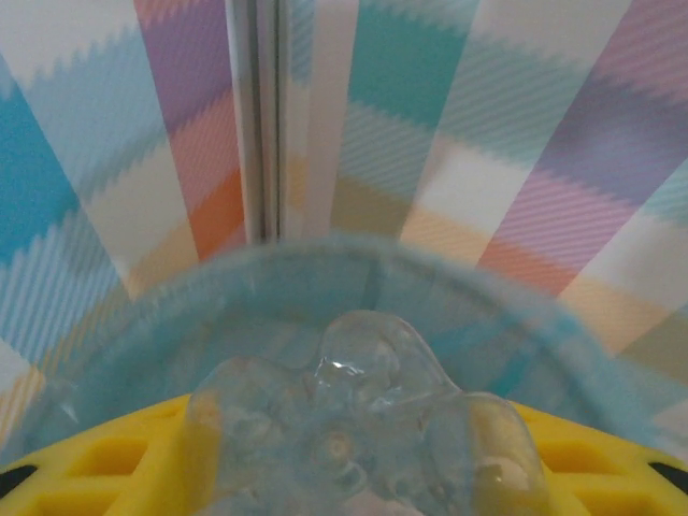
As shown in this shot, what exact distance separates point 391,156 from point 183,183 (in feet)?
0.64

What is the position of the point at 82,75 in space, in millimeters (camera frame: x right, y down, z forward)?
(-148, -106, 242)

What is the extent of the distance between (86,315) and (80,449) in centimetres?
30.6

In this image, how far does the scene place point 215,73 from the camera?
1.150 ft

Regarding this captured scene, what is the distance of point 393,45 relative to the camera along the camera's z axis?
0.34 metres

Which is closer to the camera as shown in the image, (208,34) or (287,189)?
(208,34)

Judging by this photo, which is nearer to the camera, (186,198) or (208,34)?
(208,34)

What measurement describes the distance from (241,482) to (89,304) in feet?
1.05

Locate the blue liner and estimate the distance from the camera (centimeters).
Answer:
(323, 290), 24.5 centimeters

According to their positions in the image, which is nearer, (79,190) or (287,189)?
(79,190)

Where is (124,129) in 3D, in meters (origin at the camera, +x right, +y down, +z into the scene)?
(-0.147, -0.089, 0.287)

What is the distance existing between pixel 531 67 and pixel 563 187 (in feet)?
0.35

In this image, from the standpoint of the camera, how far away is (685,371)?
42.6 cm

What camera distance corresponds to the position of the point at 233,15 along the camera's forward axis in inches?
13.27

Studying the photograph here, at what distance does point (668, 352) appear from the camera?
419 millimetres

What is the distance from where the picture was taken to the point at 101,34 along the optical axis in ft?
0.79

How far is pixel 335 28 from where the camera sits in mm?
346

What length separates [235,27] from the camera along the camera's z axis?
0.34 meters
